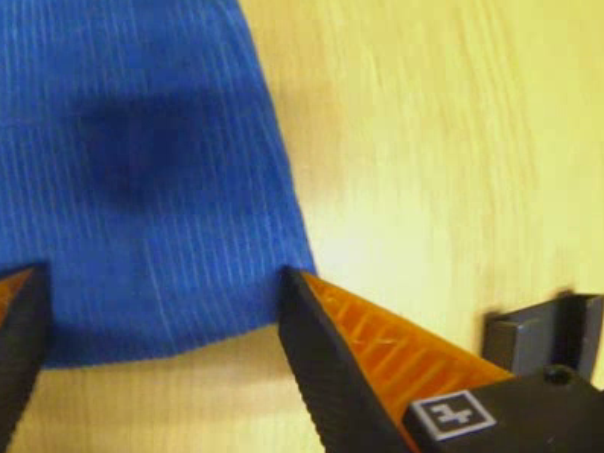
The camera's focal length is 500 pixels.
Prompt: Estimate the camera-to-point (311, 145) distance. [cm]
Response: 16.3

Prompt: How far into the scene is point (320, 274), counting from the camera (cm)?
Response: 16.4

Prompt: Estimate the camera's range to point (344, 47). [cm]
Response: 16.7

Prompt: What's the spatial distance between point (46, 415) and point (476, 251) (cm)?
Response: 16.9

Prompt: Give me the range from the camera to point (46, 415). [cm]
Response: 14.8

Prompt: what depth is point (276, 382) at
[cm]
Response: 16.9

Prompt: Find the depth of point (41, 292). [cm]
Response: 12.8

